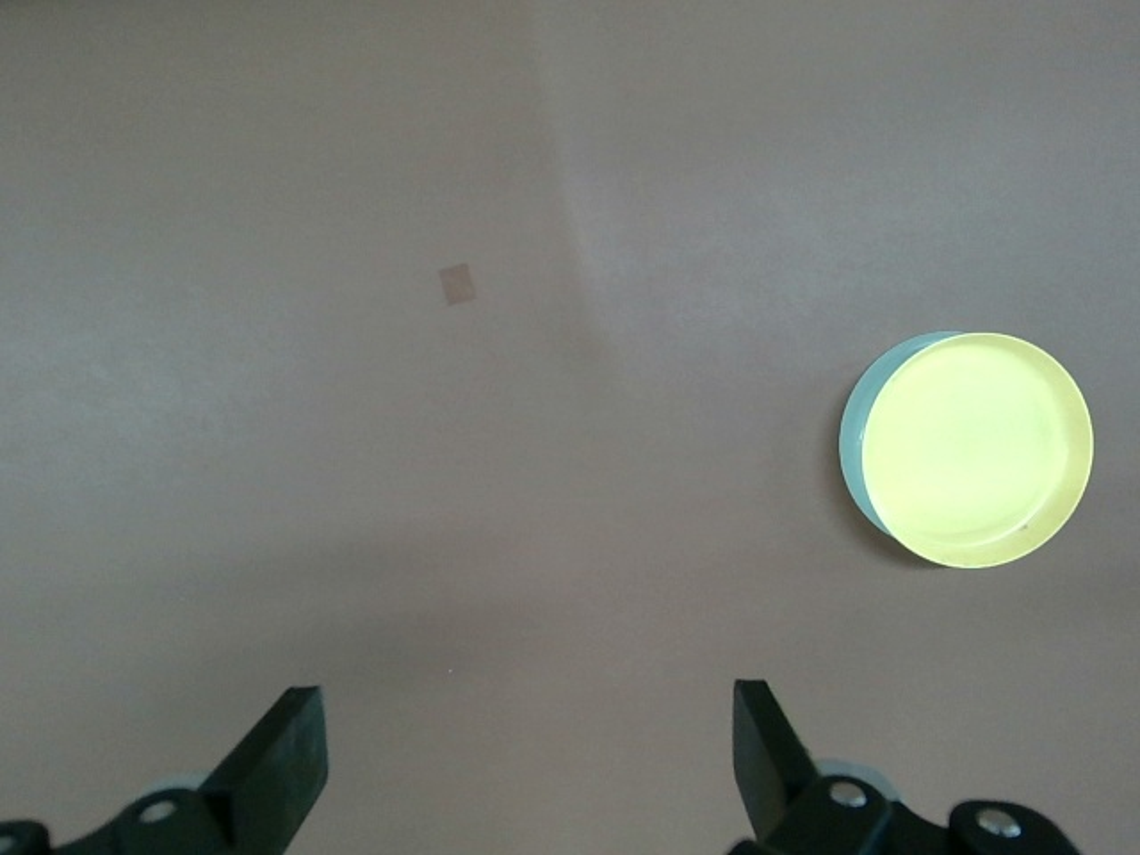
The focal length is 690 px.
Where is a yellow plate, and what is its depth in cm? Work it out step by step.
Position in the image: (980, 428)
Endpoints: (977, 333), (977, 567)
Span in the image = 567 - 333 = 234 px
True span ≈ 18.6 cm
Depth = focal length * true span / span in the image = 690 * 18.6 / 234 = 54.8 cm
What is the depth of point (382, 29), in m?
0.538
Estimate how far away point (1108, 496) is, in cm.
57.6
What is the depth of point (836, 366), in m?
0.564
